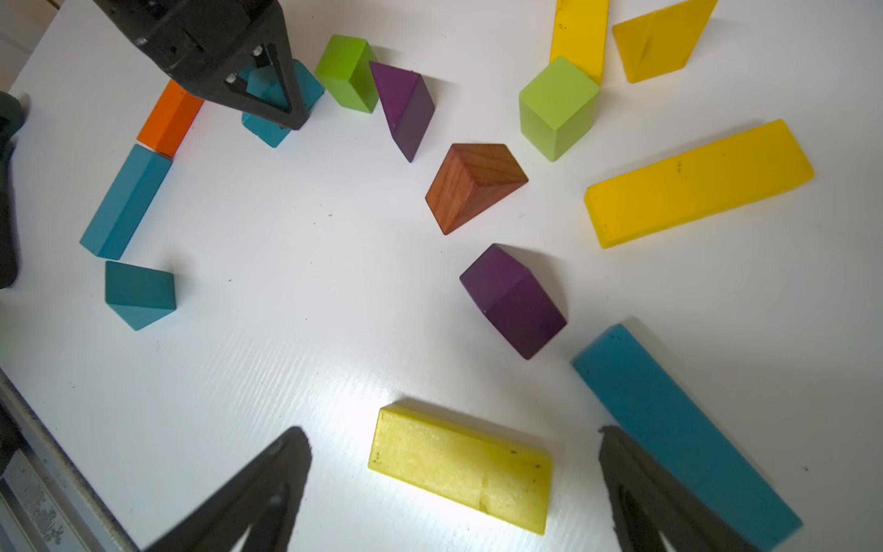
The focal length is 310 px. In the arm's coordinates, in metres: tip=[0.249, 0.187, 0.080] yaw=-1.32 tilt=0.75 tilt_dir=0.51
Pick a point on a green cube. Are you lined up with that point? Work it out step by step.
Green cube: at (556, 107)
Going straight down, the gripper lands at: (483, 408)
Gap right in the picture: about 0.045 m
Gap up in the picture: about 0.141 m
Picture right, in the arm's axes = (cos(yaw), sin(yaw)) = (cos(-1.32), sin(-1.32)) = (0.248, -0.969)
Picture up, in the arm's axes = (-sin(yaw), cos(yaw)) = (0.969, 0.248)
Move = gap right * picture right + gap up * picture up = 0.045 * (0.248, -0.969) + 0.141 * (0.969, 0.248) = (0.148, -0.009) m
Goal = tip + move = (0.249, 0.187) + (0.148, -0.009) = (0.397, 0.178) m
Length of the move = sqrt(0.148^2 + (-0.009)^2) = 0.148 m
Lined up (within 0.02 m)? 0.148 >= 0.02, so no
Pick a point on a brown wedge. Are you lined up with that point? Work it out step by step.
Brown wedge: at (473, 187)
Going straight down, the gripper lands at: (483, 408)
Gap right in the picture: about 0.002 m
Gap up in the picture: about 0.105 m
Picture right, in the arm's axes = (cos(yaw), sin(yaw)) = (cos(-1.32), sin(-1.32)) = (0.248, -0.969)
Picture up, in the arm's axes = (-sin(yaw), cos(yaw)) = (0.969, 0.248)
Move = gap right * picture right + gap up * picture up = 0.002 * (0.248, -0.969) + 0.105 * (0.969, 0.248) = (0.102, 0.024) m
Goal = tip + move = (0.249, 0.187) + (0.102, 0.024) = (0.351, 0.211) m
Length of the move = sqrt(0.102^2 + 0.024^2) = 0.105 m
Lined up (within 0.02 m)? 0.105 >= 0.02, so no
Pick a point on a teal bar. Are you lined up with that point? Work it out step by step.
Teal bar: at (682, 429)
Going straight down, the gripper lands at: (483, 408)
Gap right in the picture: about 0.087 m
Gap up in the picture: about -0.003 m
Picture right, in the arm's axes = (cos(yaw), sin(yaw)) = (cos(-1.32), sin(-1.32)) = (0.248, -0.969)
Picture up, in the arm's axes = (-sin(yaw), cos(yaw)) = (0.969, 0.248)
Move = gap right * picture right + gap up * picture up = 0.087 * (0.248, -0.969) + (-0.003) * (0.969, 0.248) = (0.019, -0.085) m
Goal = tip + move = (0.249, 0.187) + (0.019, -0.085) = (0.268, 0.102) m
Length of the move = sqrt(0.019^2 + (-0.085)^2) = 0.087 m
Lined up (within 0.02 m)? 0.087 >= 0.02, so no
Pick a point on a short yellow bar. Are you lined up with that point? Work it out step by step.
Short yellow bar: at (461, 470)
Going straight down, the gripper lands at: (483, 408)
Gap right in the picture: about -0.010 m
Gap up in the picture: about -0.025 m
Picture right, in the arm's axes = (cos(yaw), sin(yaw)) = (cos(-1.32), sin(-1.32)) = (0.248, -0.969)
Picture up, in the arm's axes = (-sin(yaw), cos(yaw)) = (0.969, 0.248)
Move = gap right * picture right + gap up * picture up = -0.010 * (0.248, -0.969) + (-0.025) * (0.969, 0.248) = (-0.027, 0.003) m
Goal = tip + move = (0.249, 0.187) + (-0.027, 0.003) = (0.222, 0.190) m
Length of the move = sqrt((-0.027)^2 + 0.003^2) = 0.027 m
Lined up (within 0.02 m)? 0.027 >= 0.02, so no
